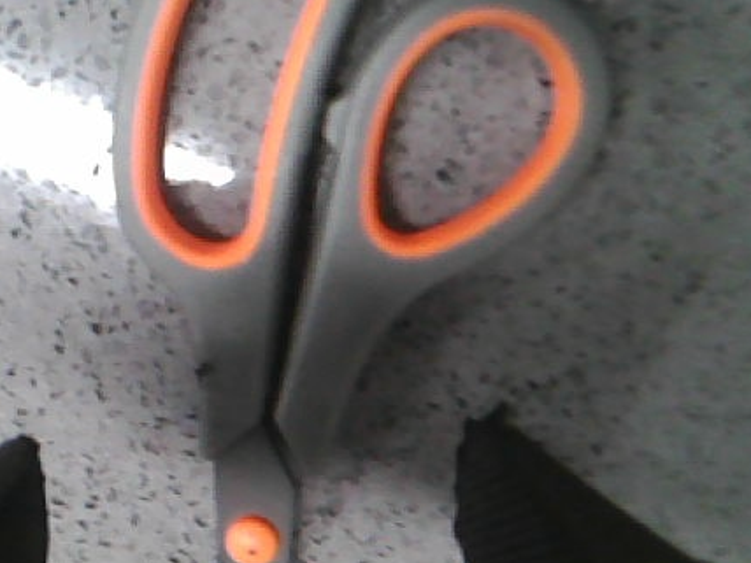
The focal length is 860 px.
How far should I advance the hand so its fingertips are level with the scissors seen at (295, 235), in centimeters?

about 4.4 centimeters

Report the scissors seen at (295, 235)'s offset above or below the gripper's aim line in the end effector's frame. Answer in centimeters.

up: 2.2 centimeters

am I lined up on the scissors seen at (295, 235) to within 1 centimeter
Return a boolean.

false

